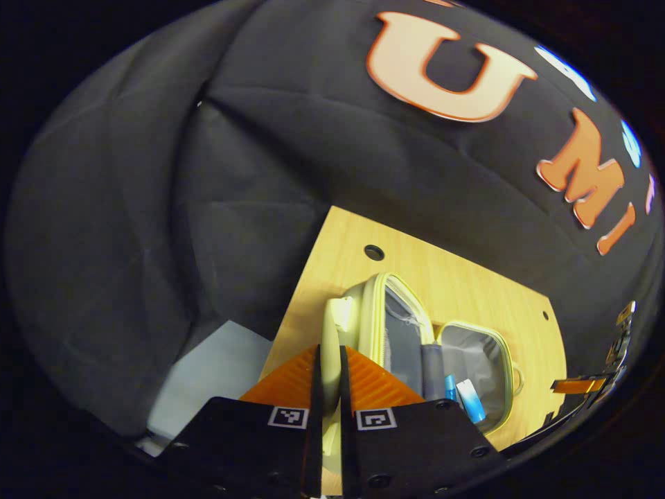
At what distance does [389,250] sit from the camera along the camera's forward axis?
1.928ft

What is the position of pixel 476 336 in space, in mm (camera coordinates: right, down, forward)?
(288, 196, 344)

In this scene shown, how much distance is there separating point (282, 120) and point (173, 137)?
0.899 ft

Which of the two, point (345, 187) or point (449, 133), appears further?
point (345, 187)

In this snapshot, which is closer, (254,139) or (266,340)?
(254,139)

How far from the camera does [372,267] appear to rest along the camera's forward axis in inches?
20.29

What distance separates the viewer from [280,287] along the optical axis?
2.872ft

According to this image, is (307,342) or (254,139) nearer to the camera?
(307,342)

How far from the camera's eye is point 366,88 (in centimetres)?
35.4

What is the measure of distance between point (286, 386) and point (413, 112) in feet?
1.734

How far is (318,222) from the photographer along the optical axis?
704mm

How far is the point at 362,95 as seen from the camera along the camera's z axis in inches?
14.55

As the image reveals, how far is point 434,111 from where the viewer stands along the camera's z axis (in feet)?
1.123

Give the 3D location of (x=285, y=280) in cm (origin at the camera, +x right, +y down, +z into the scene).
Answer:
(-18.5, 13.8, 85.3)

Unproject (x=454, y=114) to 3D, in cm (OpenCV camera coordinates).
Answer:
(25.5, -32.5, 33.1)

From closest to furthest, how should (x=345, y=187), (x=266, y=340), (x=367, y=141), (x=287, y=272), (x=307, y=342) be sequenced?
(x=307, y=342) → (x=367, y=141) → (x=345, y=187) → (x=287, y=272) → (x=266, y=340)

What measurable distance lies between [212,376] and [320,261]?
41.42 inches

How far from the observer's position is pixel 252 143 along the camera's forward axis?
1.653ft

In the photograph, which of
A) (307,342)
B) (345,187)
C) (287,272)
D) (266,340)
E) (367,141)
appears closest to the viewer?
(307,342)

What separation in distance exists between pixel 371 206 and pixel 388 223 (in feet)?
0.282

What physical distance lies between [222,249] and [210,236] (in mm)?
71

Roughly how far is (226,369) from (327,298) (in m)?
1.009

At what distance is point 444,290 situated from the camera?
53.0 centimetres
